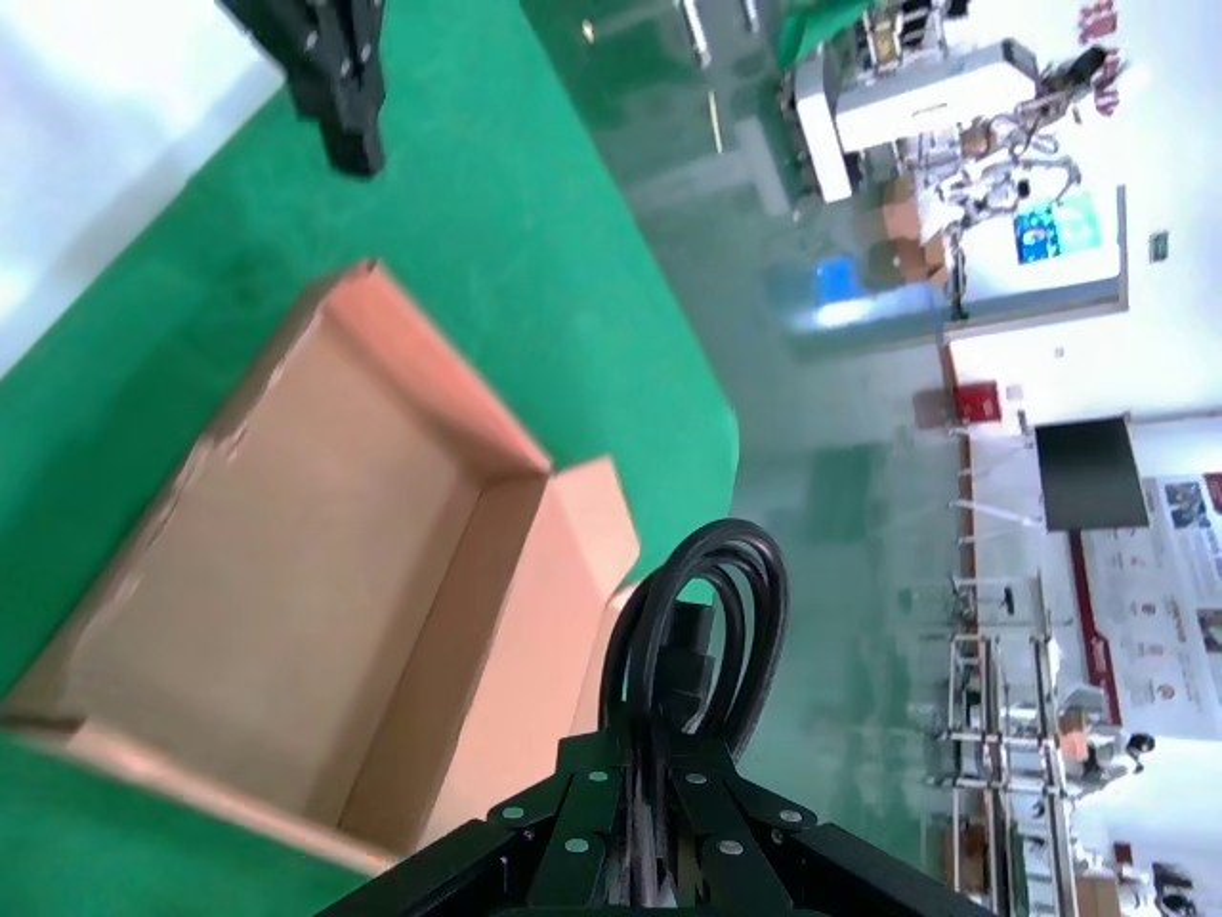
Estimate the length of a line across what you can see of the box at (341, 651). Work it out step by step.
Real size ≈ 25.5 cm
Edges: (221, 815), (513, 418)
Size in the image = √((513 − 221)² + (815 − 418)²) = 493 px
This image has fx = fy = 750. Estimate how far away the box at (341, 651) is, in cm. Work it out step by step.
Depth = focal length × real size / size in the image = 750 × 25.5 / 493 = 38.8 cm
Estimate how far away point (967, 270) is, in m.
6.519
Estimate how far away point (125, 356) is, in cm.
32.2
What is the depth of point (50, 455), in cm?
29.3
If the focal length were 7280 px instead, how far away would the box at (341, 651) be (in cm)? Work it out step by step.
Depth = focal length × real size / size in the image = 7280 × 25.5 / 493 = 376.6 cm
